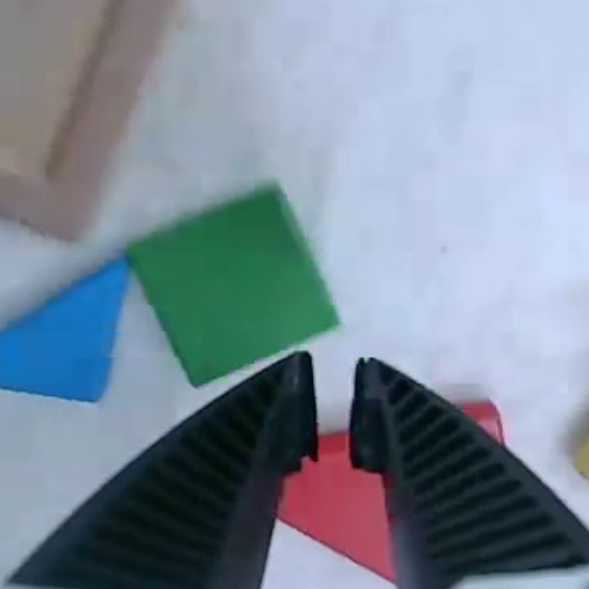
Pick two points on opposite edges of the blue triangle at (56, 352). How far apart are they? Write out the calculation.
Actual span ~ 2.4 cm
Endpoints: (31, 312), (87, 401)
Span in the image = sqrt((87 - 31)**2 + (401 - 312)**2) = 105 px
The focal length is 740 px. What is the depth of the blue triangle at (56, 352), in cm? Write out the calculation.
Distance from the camera = focal length * actual span / span in the image = 740 * 2.4 / 105 = 16.9 cm
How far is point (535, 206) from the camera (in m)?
0.170
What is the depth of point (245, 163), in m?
0.165
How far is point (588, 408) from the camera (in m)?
0.180
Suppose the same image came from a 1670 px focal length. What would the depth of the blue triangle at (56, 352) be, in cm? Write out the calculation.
Distance from the camera = focal length * actual span / span in the image = 1670 * 2.4 / 105 = 38.2 cm
